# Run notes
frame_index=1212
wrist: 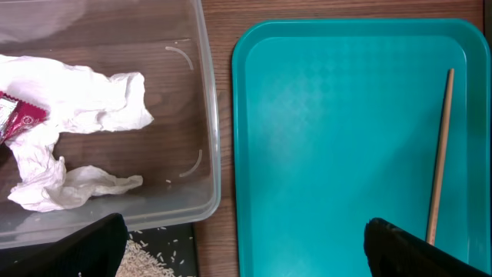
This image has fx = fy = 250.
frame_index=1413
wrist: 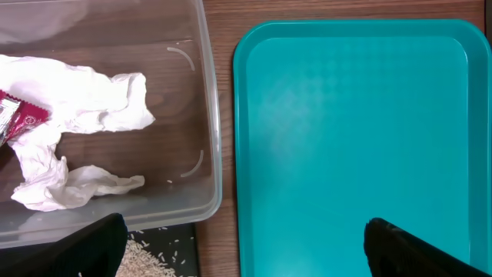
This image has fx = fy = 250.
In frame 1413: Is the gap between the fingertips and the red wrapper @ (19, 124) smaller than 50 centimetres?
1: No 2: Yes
2: Yes
